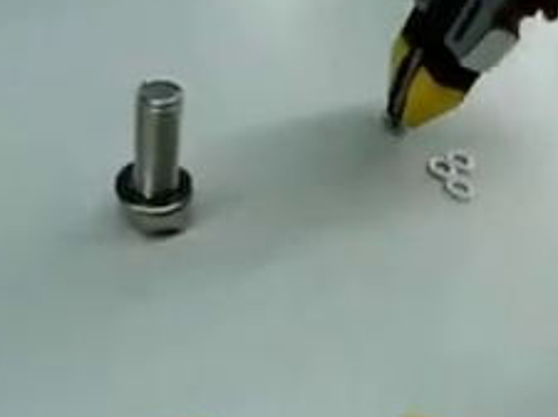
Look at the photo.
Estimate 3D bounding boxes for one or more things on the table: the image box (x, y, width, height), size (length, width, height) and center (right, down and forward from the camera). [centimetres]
1. metal bolt: [114, 79, 79, 157]; [3.2, 2.4, 6.8]; [-5.3, -1.8, 22.1] cm

